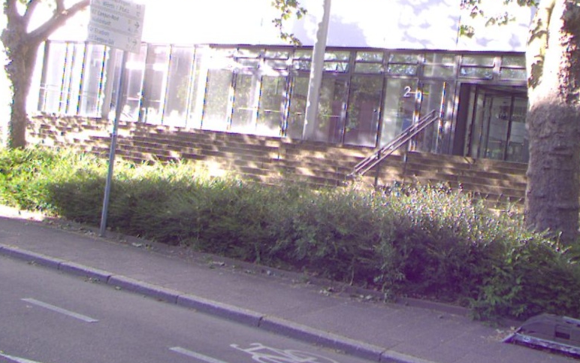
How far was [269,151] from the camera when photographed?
20.1m

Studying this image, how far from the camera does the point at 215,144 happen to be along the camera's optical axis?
2119 cm

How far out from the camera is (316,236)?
9362 millimetres

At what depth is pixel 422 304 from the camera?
8.59 metres

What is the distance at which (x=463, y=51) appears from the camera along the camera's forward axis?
72.5 ft

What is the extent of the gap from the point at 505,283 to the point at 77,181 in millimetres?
7559

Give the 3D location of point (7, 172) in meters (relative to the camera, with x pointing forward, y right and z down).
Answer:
(13.49, -5.02, -0.16)

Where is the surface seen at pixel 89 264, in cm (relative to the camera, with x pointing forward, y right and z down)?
(932, -247, 99)

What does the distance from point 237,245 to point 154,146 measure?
11695 mm

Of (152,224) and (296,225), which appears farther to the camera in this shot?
(152,224)

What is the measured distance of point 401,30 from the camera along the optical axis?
23.3 m

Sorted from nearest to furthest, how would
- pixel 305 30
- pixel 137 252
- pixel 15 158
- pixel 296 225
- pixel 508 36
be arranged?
pixel 296 225
pixel 137 252
pixel 15 158
pixel 508 36
pixel 305 30

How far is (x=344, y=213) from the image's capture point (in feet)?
32.4

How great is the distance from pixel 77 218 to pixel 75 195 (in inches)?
17.6

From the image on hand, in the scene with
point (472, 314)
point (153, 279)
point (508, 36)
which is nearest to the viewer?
point (472, 314)

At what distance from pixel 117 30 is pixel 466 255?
20.2ft

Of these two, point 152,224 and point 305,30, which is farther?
point 305,30

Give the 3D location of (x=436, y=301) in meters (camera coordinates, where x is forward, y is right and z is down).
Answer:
(8.63, 1.73, 1.36)

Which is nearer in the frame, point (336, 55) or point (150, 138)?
point (150, 138)

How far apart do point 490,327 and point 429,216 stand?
4.99 ft

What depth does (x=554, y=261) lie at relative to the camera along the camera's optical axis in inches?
315

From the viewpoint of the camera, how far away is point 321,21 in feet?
66.7

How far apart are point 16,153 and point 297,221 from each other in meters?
6.59
